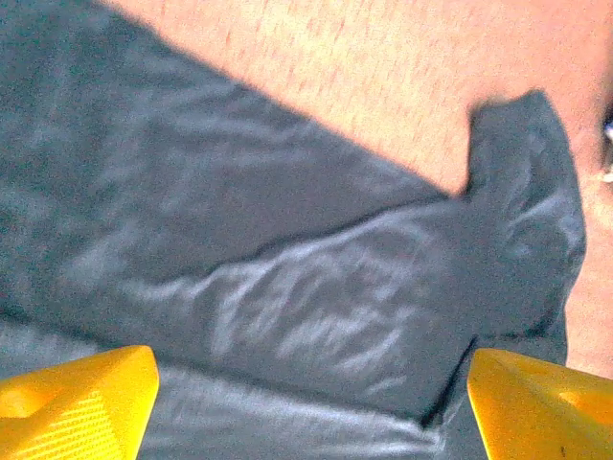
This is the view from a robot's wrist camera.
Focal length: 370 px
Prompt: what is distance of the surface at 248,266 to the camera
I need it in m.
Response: 0.261m

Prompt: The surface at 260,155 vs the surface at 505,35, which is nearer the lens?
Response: the surface at 260,155

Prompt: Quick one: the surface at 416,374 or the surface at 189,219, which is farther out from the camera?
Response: the surface at 416,374

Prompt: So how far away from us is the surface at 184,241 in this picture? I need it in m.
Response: 0.238m

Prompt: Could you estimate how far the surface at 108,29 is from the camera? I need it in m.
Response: 0.203m

